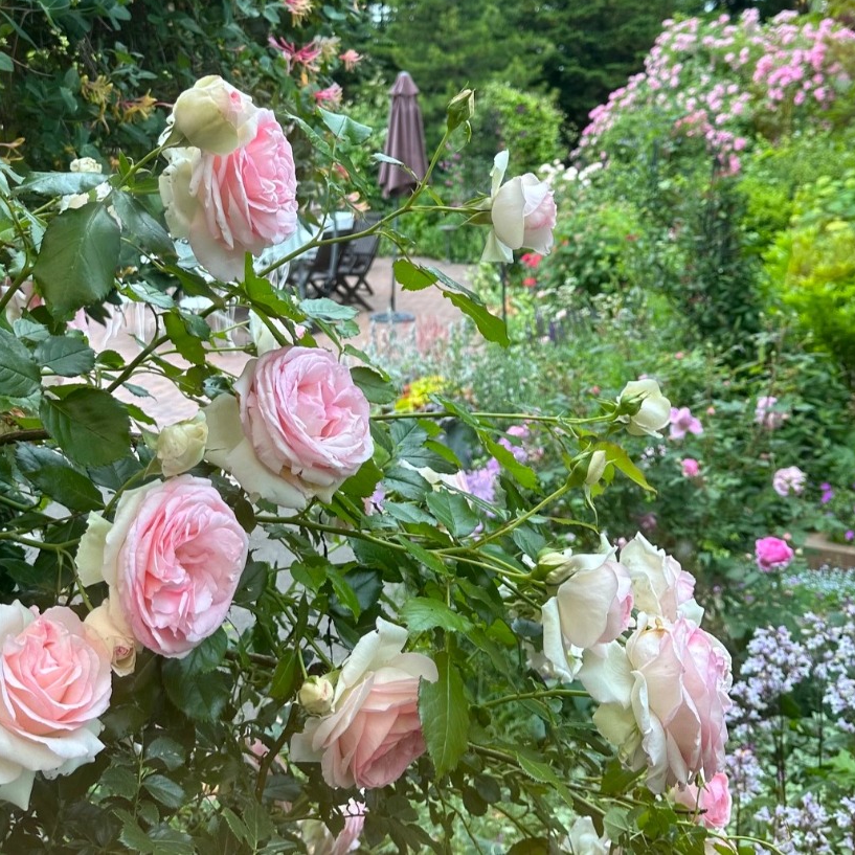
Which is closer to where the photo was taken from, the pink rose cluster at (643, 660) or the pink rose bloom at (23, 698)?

That would be the pink rose bloom.

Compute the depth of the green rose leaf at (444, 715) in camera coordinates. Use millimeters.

That's 798 millimetres.

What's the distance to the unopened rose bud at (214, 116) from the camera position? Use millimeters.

Somewhere near 783 millimetres.

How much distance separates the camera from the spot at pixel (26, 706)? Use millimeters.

The camera is 709 millimetres from the spot at pixel (26, 706).

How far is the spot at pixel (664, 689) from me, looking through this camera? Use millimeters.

Roughly 839 millimetres.

